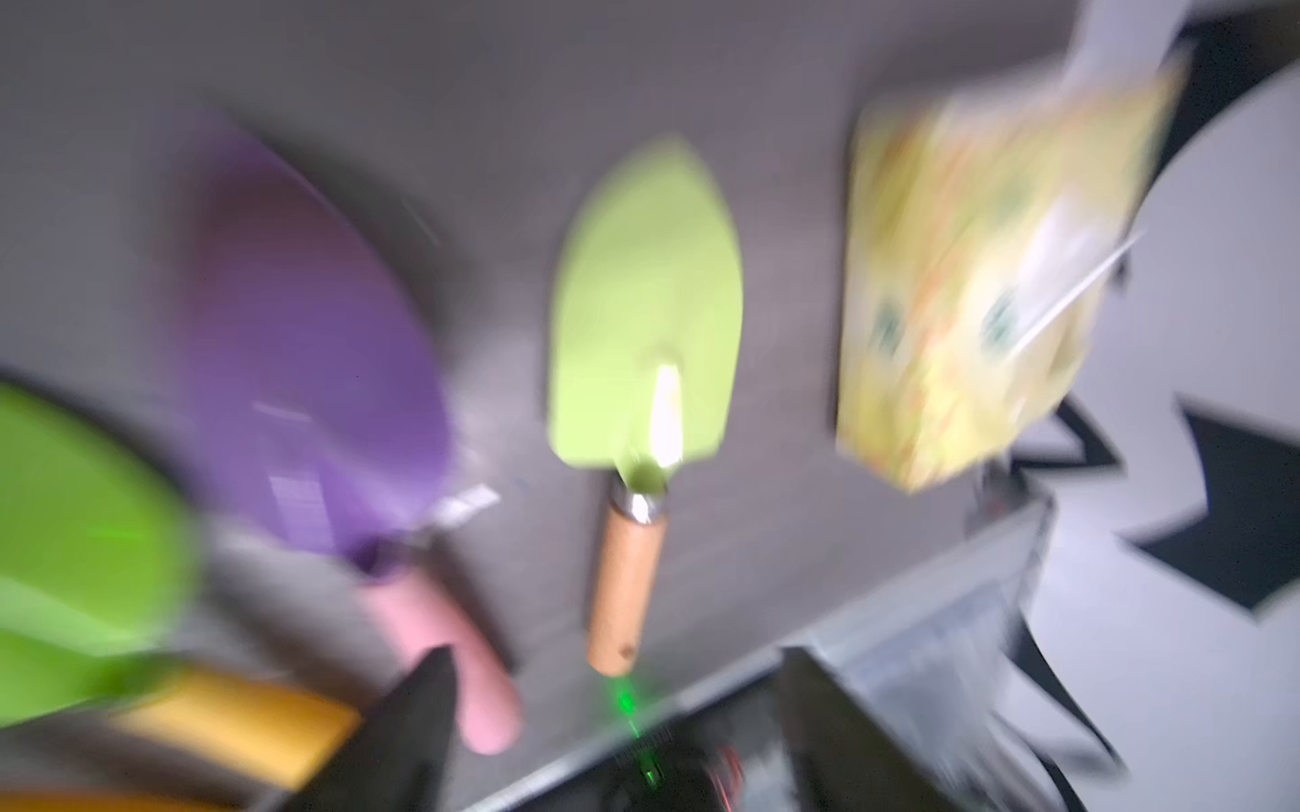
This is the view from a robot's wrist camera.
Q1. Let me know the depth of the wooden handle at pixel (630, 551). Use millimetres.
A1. ~178 mm

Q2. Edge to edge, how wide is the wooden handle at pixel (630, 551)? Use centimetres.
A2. ~2.3 cm

